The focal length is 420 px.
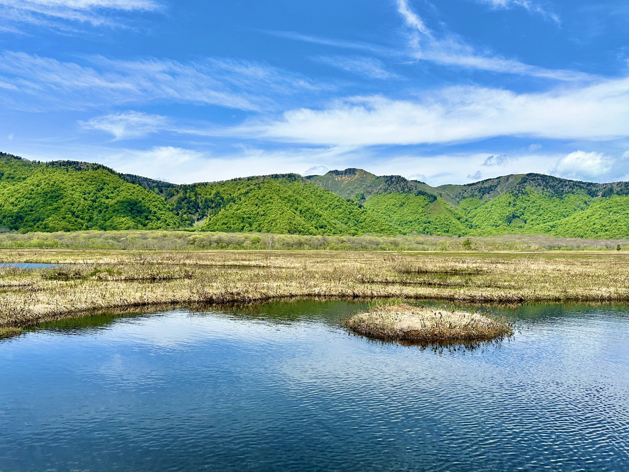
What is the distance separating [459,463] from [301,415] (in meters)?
6.09

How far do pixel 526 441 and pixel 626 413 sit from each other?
579cm

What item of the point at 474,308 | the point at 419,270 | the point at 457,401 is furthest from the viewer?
the point at 419,270

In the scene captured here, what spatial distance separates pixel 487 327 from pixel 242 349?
17.5 meters

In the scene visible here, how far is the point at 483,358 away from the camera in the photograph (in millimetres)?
24609

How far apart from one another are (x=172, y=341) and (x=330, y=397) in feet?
44.0

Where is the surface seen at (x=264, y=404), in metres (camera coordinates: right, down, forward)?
(-2.11, 7.10, 17.78)

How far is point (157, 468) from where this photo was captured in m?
12.9

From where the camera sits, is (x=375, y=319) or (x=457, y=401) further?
(x=375, y=319)

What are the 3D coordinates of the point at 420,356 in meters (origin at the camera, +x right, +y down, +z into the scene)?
(6.24, 7.07, 24.77)

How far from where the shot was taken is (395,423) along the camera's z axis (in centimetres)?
1627

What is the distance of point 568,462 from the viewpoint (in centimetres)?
1371

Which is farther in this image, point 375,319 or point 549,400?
point 375,319

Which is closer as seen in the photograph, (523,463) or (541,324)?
(523,463)

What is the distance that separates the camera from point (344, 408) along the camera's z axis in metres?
17.6

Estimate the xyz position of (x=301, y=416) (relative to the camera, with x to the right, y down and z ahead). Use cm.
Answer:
(-52, 717, 1675)

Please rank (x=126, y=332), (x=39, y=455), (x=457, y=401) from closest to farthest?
1. (x=39, y=455)
2. (x=457, y=401)
3. (x=126, y=332)

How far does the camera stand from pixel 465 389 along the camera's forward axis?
65.1 feet

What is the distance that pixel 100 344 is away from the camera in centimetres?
2664

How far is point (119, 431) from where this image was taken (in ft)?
49.7

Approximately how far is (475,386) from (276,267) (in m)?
58.6

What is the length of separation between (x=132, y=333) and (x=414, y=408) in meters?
20.8

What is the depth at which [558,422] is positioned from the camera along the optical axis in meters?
16.6
